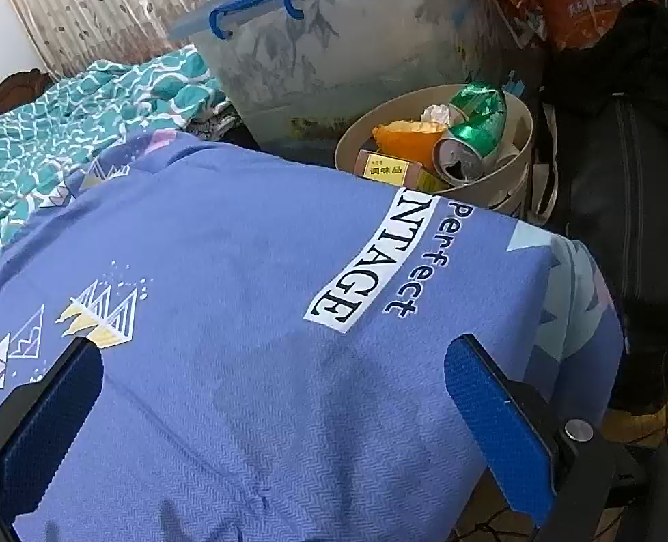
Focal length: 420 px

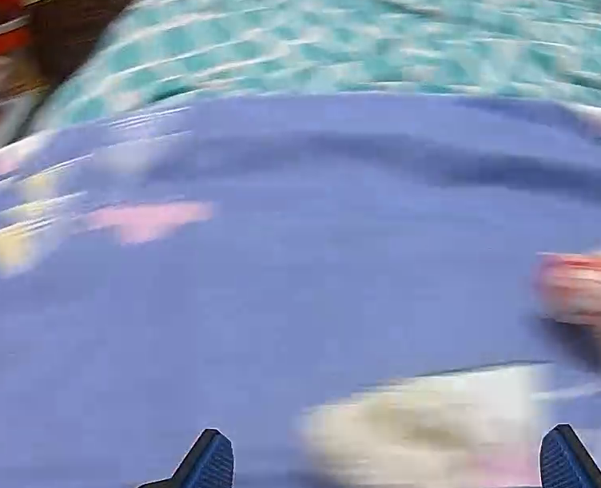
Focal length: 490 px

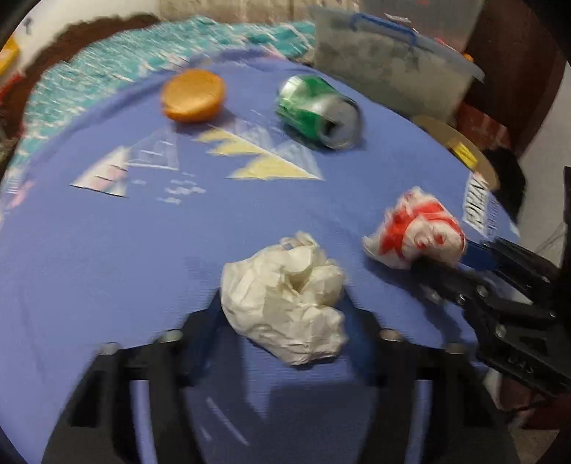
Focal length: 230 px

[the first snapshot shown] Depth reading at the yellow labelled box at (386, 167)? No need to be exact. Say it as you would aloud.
Three hundred forty-three millimetres
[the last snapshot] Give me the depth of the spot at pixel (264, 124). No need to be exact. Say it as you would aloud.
Two hundred thirty-nine millimetres
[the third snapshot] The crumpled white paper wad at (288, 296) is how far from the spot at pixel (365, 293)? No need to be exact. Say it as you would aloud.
Sixty-four millimetres
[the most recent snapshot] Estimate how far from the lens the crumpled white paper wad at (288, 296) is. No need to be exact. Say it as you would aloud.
Ninety-seven millimetres
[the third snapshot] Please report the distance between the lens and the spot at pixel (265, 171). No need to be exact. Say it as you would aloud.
One hundred ninety millimetres
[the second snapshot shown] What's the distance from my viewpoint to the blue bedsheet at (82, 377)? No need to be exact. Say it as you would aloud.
Two hundred thirty-four millimetres
